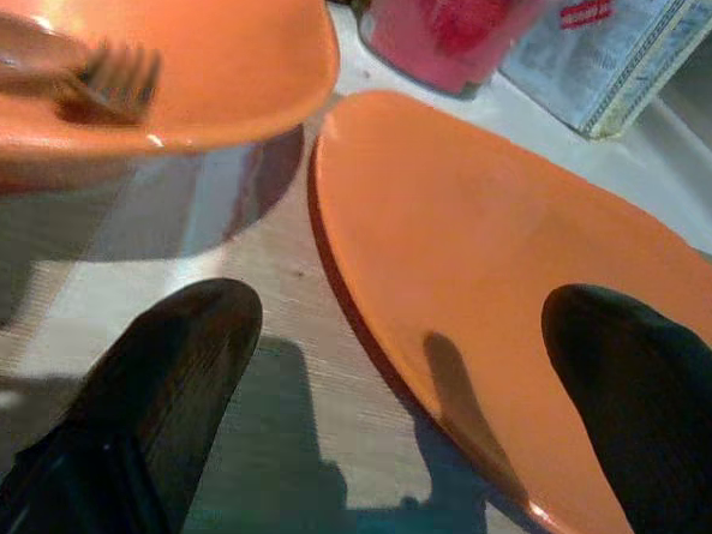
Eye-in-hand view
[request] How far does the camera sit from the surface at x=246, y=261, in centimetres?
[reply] Around 15.9 cm.
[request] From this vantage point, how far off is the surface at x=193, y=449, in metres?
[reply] Approximately 0.075 m.
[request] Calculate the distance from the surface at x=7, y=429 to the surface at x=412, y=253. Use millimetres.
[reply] The distance is about 133 mm.
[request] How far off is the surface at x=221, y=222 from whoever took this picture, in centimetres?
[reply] 16.6 cm or so.
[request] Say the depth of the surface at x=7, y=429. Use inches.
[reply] Roughly 4.1 in.
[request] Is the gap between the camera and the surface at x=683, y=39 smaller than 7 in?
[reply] No
